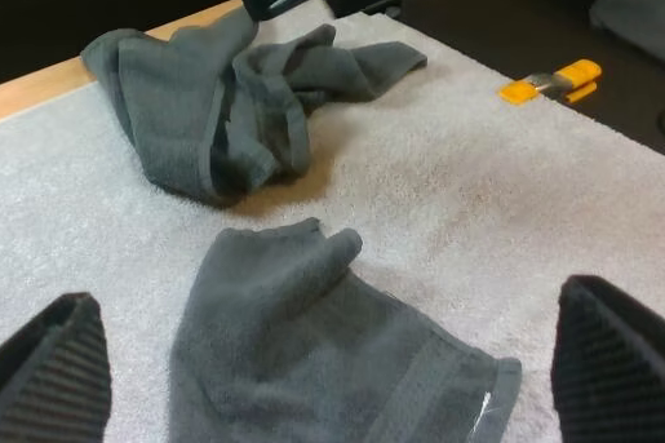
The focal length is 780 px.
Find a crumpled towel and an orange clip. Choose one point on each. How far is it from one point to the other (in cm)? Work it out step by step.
Crumpled towel: at (218, 107), depth ≈ 65.1 cm
Orange clip: at (548, 84), depth ≈ 78.7 cm
Gap across the image ≈ 31.6 cm
Depth gap = 78.7 − 65.1 = 13.6 cm
Distance = √(gap across the image² + depth gap²) = √(31.6² + 13.6²) = 34.4 cm
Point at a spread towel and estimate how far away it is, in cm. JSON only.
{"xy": [309, 353], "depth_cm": 50.7}
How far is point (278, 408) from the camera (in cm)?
47.4
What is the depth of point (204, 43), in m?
0.734
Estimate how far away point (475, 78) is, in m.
0.780
